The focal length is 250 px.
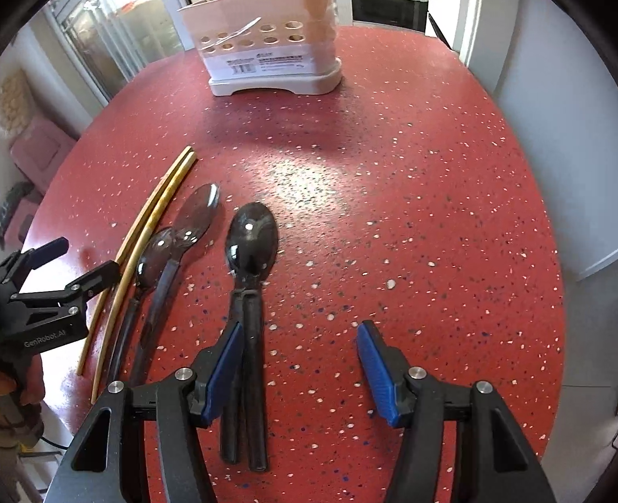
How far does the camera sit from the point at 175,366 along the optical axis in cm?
12.3

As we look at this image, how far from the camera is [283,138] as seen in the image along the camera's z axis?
18.9 cm

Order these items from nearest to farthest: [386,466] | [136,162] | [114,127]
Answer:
[386,466], [136,162], [114,127]

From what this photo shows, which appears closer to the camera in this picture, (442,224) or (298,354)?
(298,354)

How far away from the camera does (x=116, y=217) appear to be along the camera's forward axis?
17.9 cm

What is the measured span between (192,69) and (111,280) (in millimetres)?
400

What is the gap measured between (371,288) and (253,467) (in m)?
0.124

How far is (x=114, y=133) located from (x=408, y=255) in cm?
43.3

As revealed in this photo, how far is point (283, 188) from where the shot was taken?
166mm

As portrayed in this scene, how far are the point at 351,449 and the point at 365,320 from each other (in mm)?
73

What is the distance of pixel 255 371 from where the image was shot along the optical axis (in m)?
0.117

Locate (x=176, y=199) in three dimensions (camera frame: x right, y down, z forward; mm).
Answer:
(-107, -44, 175)

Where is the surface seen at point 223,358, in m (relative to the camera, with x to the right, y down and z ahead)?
(-0.033, 0.041, 0.084)

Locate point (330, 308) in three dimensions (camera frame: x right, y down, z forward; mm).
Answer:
(12, 31, 130)

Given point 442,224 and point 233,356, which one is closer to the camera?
point 233,356

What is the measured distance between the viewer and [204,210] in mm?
151

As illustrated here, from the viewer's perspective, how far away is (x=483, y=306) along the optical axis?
12.0 centimetres

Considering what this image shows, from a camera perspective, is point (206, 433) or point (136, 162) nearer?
point (206, 433)

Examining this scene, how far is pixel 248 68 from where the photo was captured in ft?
0.647

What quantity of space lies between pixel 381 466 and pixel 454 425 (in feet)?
0.157

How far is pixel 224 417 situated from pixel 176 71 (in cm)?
53.9

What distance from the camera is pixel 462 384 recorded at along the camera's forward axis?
10.4 cm

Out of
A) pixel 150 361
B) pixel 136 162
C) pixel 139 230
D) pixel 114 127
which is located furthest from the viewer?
pixel 114 127
